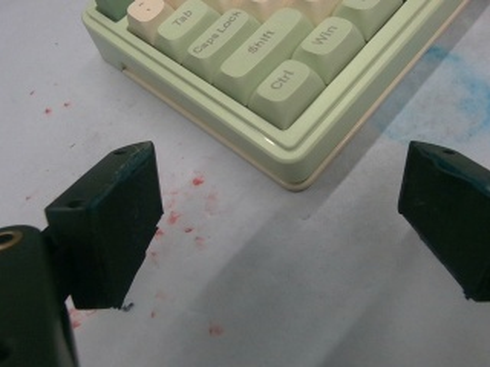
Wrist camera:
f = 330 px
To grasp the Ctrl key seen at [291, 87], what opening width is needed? ~2.2 cm
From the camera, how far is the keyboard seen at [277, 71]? ~11.5 cm
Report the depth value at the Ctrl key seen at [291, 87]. ~11.0 cm
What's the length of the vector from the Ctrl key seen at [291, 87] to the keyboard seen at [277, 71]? ~1.0 cm
